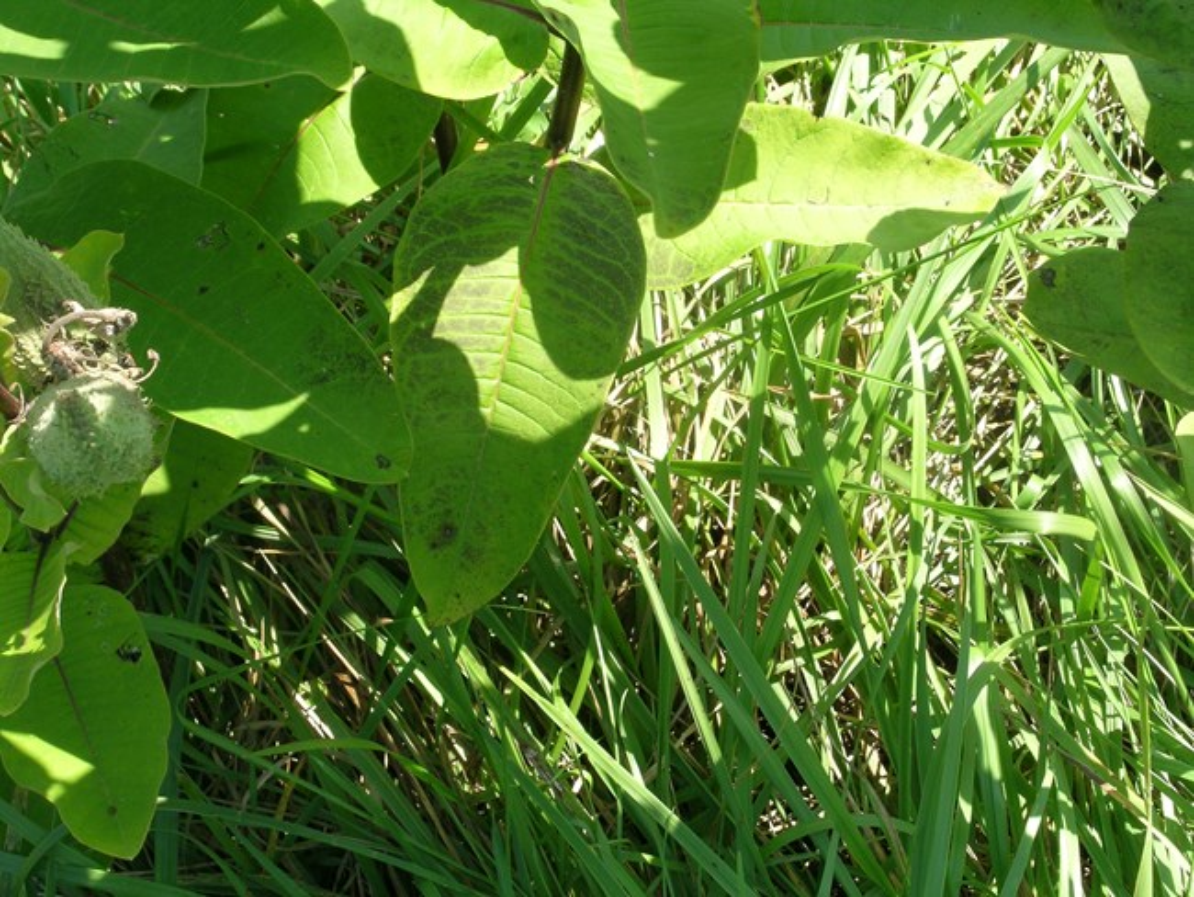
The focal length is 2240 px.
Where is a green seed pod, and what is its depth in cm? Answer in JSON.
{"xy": [90, 434], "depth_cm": 60.8}
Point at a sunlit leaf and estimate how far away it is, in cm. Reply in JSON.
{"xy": [504, 355], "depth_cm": 68.6}
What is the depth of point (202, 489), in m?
0.759
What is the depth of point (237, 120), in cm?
76.6
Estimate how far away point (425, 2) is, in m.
0.683
